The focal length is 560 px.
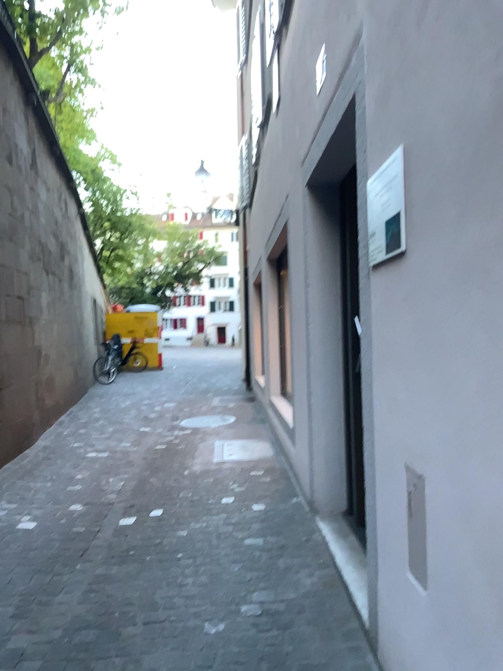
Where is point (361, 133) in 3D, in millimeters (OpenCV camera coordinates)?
(387, -677, 1952)

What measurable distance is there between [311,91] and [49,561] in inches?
116

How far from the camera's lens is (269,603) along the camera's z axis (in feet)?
8.37

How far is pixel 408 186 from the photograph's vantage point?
1.51 meters

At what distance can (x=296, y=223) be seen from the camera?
3.83m

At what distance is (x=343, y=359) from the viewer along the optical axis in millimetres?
3406

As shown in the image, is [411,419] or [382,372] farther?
[382,372]

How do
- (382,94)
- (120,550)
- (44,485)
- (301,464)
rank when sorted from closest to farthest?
1. (382,94)
2. (120,550)
3. (301,464)
4. (44,485)

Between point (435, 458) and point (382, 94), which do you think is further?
point (382, 94)

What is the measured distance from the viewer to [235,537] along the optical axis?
335 cm

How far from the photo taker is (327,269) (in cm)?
350

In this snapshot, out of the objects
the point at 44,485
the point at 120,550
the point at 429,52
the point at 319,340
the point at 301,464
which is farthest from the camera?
the point at 44,485

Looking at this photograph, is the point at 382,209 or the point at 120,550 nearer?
the point at 382,209

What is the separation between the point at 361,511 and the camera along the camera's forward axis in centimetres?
290

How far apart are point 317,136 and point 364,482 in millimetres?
1567

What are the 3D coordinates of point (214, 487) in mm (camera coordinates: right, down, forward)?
(-279, 1250, 4402)

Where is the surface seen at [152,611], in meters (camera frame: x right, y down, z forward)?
(-0.45, 1.28, 2.55)

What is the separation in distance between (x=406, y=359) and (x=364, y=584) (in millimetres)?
1063

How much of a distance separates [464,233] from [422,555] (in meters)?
0.85

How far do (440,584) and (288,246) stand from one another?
9.94ft

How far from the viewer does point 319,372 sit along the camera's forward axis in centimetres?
357

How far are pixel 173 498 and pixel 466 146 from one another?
3.61 metres

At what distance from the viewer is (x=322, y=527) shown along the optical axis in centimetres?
342
